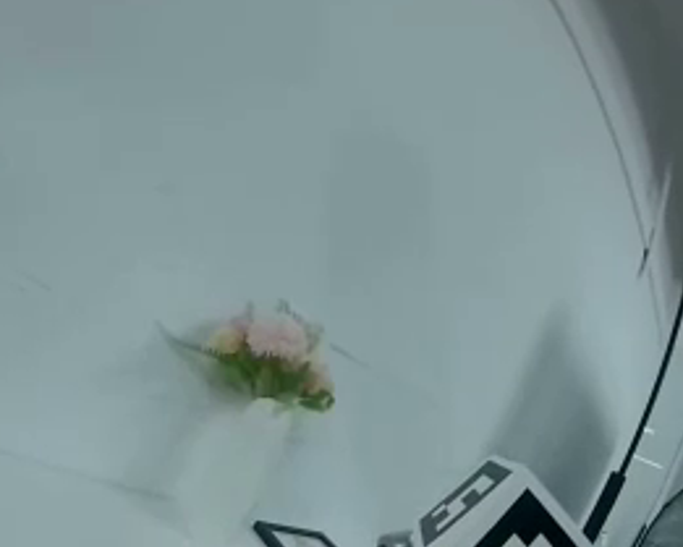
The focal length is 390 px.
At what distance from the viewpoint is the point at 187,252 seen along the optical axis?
18.57 inches

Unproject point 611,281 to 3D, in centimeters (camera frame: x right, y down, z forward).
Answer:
(100.5, -1.5, 138.3)

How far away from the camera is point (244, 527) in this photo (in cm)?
49.1

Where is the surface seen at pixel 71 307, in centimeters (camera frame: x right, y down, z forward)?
(-30.3, 2.5, 38.9)

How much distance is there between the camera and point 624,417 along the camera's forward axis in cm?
183.4

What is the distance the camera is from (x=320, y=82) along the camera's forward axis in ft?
1.916

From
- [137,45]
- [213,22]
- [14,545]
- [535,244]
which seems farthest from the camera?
[535,244]

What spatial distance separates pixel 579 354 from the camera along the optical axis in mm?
1257

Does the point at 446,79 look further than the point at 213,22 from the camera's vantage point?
Yes

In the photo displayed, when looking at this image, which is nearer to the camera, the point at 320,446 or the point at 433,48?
the point at 320,446

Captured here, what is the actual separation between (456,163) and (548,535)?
28.79 inches

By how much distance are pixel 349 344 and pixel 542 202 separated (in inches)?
27.09

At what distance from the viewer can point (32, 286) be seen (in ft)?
1.193

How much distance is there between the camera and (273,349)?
0.422 meters

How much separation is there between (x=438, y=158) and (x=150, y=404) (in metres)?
0.635

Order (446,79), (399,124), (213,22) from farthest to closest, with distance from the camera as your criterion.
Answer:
(446,79), (399,124), (213,22)

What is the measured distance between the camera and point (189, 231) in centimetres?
47.4

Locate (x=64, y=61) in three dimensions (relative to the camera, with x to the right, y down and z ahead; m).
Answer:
(-0.296, -0.259, 0.379)

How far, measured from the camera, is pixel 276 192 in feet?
1.790

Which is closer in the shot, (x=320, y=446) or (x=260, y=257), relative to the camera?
(x=260, y=257)

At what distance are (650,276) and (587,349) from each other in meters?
0.840

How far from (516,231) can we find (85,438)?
94.5 cm

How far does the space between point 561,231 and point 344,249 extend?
764 mm
